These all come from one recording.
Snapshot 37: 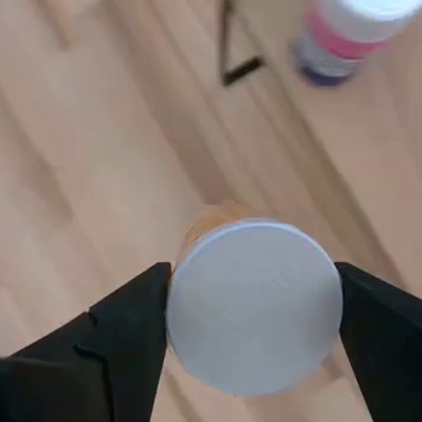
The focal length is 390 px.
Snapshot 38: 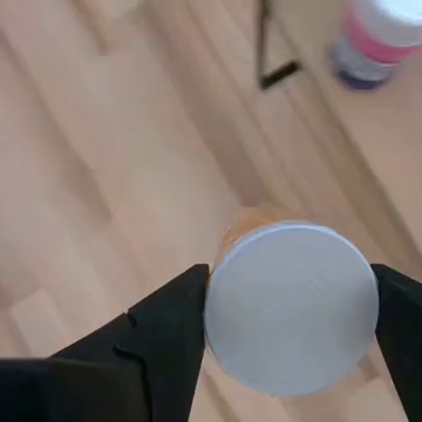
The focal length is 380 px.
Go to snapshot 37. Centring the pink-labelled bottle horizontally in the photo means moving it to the left.
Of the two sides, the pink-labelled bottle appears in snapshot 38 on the right.
